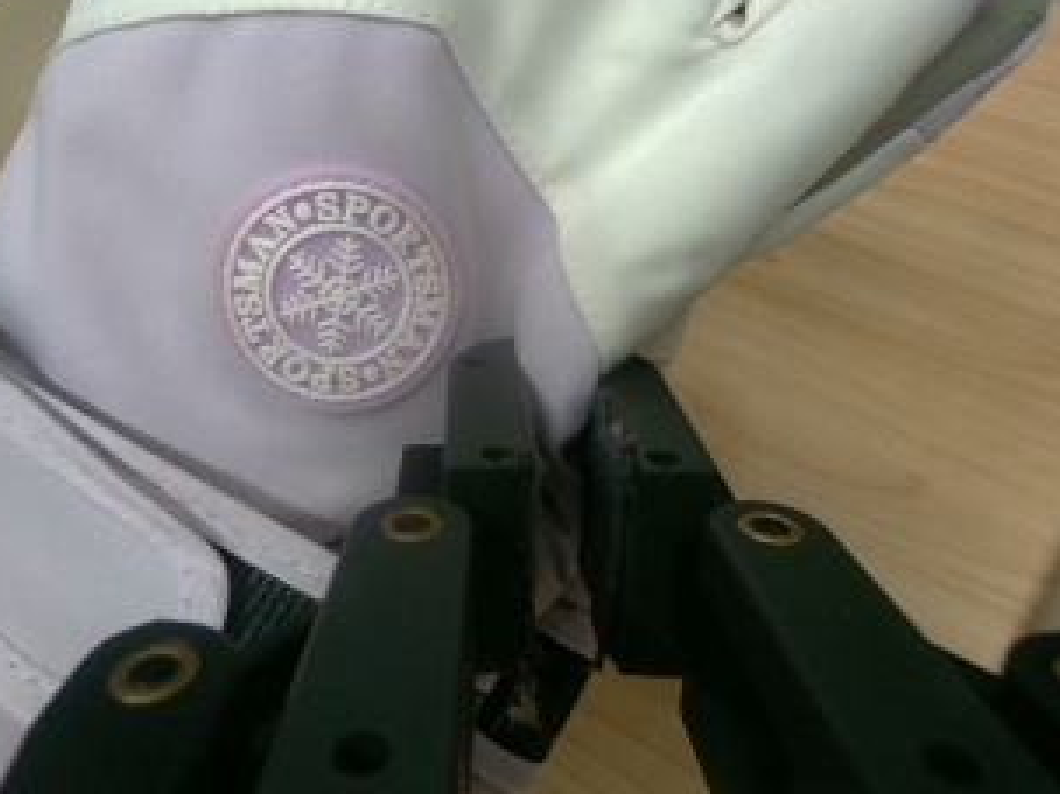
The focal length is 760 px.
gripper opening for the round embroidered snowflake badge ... 28 mm
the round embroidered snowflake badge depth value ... 91 mm
